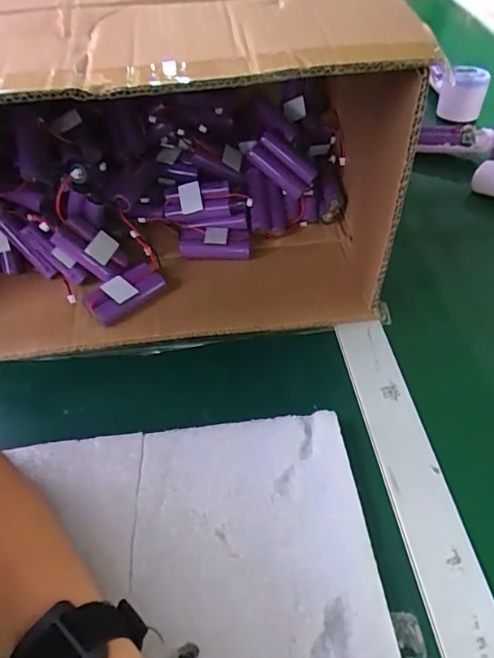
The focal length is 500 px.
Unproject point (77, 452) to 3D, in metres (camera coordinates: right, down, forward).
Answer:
(-0.119, 0.087, 0.347)

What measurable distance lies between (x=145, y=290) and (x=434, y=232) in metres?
0.385

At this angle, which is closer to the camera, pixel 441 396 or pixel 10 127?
pixel 10 127

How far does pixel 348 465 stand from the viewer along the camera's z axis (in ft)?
1.104

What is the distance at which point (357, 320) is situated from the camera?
0.437 m

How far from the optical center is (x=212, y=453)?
0.346 m

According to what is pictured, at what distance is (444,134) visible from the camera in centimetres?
60.0

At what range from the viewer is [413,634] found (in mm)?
283

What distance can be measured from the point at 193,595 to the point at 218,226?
0.324 metres

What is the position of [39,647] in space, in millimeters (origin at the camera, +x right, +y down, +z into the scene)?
(-94, 144, 225)

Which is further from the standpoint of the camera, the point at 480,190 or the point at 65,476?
the point at 480,190

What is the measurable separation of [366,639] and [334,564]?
1.60 inches

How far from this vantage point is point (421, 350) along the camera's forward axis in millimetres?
725

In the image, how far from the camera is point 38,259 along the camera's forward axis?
448 mm

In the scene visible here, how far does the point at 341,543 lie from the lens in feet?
1.004

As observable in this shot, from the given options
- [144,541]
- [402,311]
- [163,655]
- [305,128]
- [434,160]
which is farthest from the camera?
[402,311]

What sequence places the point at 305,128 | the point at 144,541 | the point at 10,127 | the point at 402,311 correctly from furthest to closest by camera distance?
the point at 402,311 > the point at 305,128 > the point at 10,127 > the point at 144,541

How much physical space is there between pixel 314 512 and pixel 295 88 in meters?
0.392

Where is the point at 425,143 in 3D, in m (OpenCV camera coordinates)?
(0.219, -0.228, 0.609)

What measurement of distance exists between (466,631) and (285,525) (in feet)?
0.382

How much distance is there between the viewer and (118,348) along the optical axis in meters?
0.418

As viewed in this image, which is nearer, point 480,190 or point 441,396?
point 480,190

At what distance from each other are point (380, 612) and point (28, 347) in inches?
12.75
